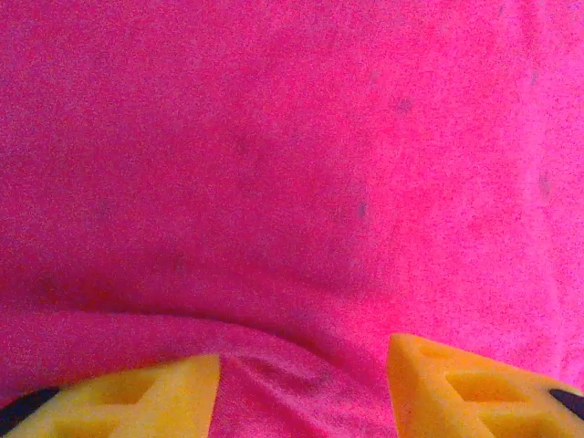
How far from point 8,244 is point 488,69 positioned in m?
0.130

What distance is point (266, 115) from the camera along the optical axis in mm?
84

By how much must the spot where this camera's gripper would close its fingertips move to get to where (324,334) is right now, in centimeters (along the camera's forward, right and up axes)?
(0.4, 0.6, 0.4)

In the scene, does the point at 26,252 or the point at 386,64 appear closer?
the point at 26,252

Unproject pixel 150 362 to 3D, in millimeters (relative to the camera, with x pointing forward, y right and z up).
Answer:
(74, -30, -30)

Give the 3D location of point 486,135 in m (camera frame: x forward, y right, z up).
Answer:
(0.110, 0.059, 0.026)

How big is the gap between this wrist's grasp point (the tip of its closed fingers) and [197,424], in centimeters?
2.9

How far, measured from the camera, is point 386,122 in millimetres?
96

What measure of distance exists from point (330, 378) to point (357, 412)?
1.5 centimetres

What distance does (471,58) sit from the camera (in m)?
0.104

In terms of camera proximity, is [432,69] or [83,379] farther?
[432,69]

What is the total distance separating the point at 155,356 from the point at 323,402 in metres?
0.050

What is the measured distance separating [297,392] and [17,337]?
0.066 meters

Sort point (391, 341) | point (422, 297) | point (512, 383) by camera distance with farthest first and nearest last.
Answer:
point (422, 297) → point (391, 341) → point (512, 383)

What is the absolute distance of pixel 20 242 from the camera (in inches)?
2.72

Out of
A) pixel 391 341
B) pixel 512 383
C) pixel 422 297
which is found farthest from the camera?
pixel 422 297

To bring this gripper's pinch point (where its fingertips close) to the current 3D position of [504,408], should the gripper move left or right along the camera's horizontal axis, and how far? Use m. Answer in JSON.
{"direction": "right", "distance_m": 0.033}

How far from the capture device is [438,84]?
10.2cm

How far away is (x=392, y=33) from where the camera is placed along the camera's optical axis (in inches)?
3.69

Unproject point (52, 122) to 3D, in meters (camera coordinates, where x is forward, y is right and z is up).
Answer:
(0.069, -0.048, 0.019)

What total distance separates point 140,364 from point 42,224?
1.34 inches

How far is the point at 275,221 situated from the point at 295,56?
0.130 feet

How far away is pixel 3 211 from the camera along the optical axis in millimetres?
68

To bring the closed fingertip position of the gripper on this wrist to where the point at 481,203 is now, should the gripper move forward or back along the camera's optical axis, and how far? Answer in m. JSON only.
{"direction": "forward", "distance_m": 0.020}

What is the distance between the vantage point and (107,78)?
71mm

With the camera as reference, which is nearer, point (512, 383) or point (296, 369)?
point (512, 383)

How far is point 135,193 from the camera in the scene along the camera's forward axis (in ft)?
0.251
